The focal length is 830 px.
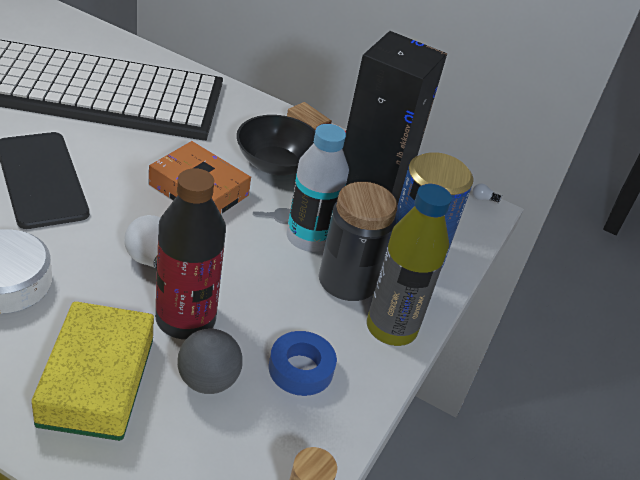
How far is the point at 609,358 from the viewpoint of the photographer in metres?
2.023

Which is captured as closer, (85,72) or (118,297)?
(118,297)

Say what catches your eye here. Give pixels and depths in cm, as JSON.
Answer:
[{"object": "box", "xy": [391, 110], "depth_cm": 85.3}, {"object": "bottle", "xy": [411, 268], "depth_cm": 74.4}]

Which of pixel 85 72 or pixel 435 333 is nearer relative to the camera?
pixel 435 333

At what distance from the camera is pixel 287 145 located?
101.7 cm

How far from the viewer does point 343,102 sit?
1505 millimetres

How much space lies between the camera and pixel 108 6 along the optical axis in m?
2.895

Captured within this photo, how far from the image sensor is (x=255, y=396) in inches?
29.23

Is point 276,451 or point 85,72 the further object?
point 85,72

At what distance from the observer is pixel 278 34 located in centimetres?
149.3

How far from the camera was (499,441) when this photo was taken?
1788 mm

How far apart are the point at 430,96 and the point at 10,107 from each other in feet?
1.635

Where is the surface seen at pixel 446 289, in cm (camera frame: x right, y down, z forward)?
(13.4, 5.3, 88.3)

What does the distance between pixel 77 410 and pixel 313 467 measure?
0.194 m

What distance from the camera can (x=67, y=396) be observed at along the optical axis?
2.196 feet

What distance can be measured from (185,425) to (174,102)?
1.520 feet

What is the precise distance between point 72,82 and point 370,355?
0.519 meters

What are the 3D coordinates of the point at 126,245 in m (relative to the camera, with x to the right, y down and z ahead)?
(-0.190, 0.005, 0.819)
